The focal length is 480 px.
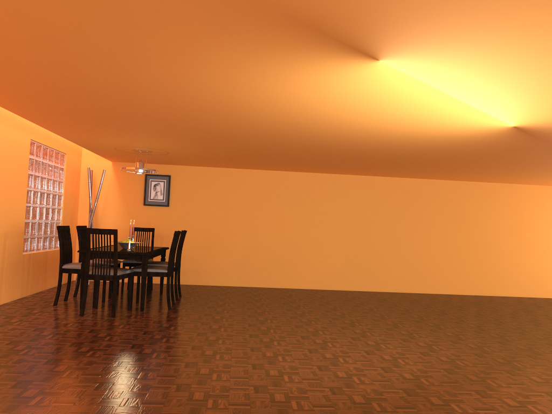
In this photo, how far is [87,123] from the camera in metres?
4.16

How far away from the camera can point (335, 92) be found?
9.47ft

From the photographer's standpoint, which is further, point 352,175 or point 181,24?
point 352,175

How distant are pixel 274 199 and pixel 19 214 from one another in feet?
11.0

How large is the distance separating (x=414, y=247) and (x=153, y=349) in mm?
4832

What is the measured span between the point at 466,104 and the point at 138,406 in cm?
255

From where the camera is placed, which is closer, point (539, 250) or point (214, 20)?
point (214, 20)

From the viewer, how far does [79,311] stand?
14.9 feet

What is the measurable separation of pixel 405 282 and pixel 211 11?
601 centimetres

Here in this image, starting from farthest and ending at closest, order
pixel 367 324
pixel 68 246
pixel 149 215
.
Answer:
pixel 149 215, pixel 68 246, pixel 367 324

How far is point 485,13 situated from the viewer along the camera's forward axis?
69.7 inches

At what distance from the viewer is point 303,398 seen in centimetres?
250

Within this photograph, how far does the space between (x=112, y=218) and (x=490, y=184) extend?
5.64 meters

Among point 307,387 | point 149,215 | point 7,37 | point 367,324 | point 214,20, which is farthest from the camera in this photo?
point 149,215

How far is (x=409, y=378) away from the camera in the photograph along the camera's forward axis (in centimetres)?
294

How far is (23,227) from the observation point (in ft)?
16.7

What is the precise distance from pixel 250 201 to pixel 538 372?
178 inches

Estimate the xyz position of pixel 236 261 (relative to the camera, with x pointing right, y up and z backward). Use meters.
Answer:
(-0.57, -0.80, -6.95)

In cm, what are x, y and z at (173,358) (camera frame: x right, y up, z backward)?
(-67, -99, -312)

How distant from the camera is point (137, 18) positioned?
6.42 ft

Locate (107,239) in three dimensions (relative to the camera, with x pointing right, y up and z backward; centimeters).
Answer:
(-154, -29, -436)

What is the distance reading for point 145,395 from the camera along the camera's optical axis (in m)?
2.43
